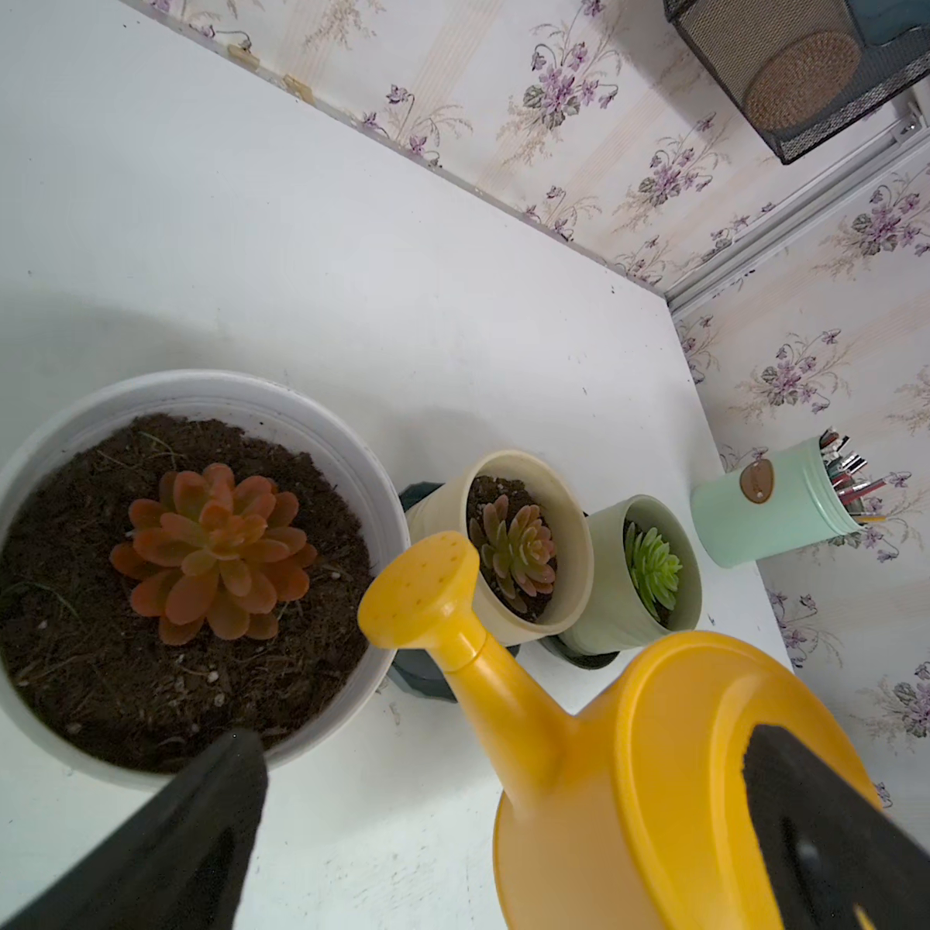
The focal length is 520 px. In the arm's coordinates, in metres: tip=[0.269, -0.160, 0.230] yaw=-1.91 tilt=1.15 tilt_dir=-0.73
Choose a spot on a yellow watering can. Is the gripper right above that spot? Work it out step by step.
Yellow watering can: pixel (659, 763)
Where the gripper would land: (297, 770)
Error right in the image ~ 0.074 m
Error up in the image ~ 0.001 m
Image right, in the arm's axes = (cos(yaw), sin(yaw)) = (cos(-1.91), sin(-1.91)) = (-0.333, -0.943)
Image up, in the arm's axes = (-sin(yaw), cos(yaw)) = (0.943, -0.333)
Move = error right * image right + error up * image up = 0.074 * (-0.333, -0.943) + 0.001 * (0.943, -0.333) = (-0.024, -0.070) m
Target = tip + move = (0.269, -0.160) + (-0.024, -0.070) = (0.245, -0.230) m
Length of the move = sqrt((-0.024)**2 + (-0.070)**2) = 0.074 m
Lined up (within 0.02 m)? 0.074 >= 0.02, so no
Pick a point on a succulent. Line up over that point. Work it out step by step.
Succulent: pixel (214, 551)
Where the gripper would land: (297, 770)
Error right in the image ~ -0.039 m
Error up in the image ~ 0.058 m
Image right, in the arm's axes = (cos(yaw), sin(yaw)) = (cos(-1.91), sin(-1.91)) = (-0.333, -0.943)
Image up, in the arm's axes = (-sin(yaw), cos(yaw)) = (0.943, -0.333)
Move = error right * image right + error up * image up = -0.039 * (-0.333, -0.943) + 0.058 * (0.943, -0.333) = (0.068, 0.017) m
Target = tip + move = (0.269, -0.160) + (0.068, 0.017) = (0.337, -0.143) m
Length of the move = sqrt(0.068**2 + 0.017**2) = 0.070 m
Already lined up (within 0.02 m)? 0.070 >= 0.02, so no
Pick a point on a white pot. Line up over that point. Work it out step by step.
White pot: pixel (193, 393)
Where the gripper would land: (297, 770)
Error right in the image ~ -0.059 m
Error up in the image ~ 0.115 m
Image right, in the arm's axes = (cos(yaw), sin(yaw)) = (cos(-1.91), sin(-1.91)) = (-0.333, -0.943)
Image up, in the arm's axes = (-sin(yaw), cos(yaw)) = (0.943, -0.333)
Move = error right * image right + error up * image up = -0.059 * (-0.333, -0.943) + 0.115 * (0.943, -0.333) = (0.128, 0.017) m
Target = tip + move = (0.269, -0.160) + (0.128, 0.017) = (0.397, -0.143) m
Length of the move = sqrt(0.128**2 + 0.017**2) = 0.129 m
Already lined up (within 0.02 m)? 0.129 >= 0.02, so no
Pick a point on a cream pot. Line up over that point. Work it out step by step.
Cream pot: pixel (521, 459)
Where the gripper would land: (297, 770)
Error right in the image ~ 0.116 m
Error up in the image ~ 0.160 m
Image right, in the arm's axes = (cos(yaw), sin(yaw)) = (cos(-1.91), sin(-1.91)) = (-0.333, -0.943)
Image up, in the arm's axes = (-sin(yaw), cos(yaw)) = (0.943, -0.333)
Move = error right * image right + error up * image up = 0.116 * (-0.333, -0.943) + 0.160 * (0.943, -0.333) = (0.112, -0.163) m
Target = tip + move = (0.269, -0.160) + (0.112, -0.163) = (0.381, -0.323) m
Length of the move = sqrt(0.112**2 + (-0.163)**2) = 0.198 m
Already lined up (within 0.02 m)? 0.198 >= 0.02, so no
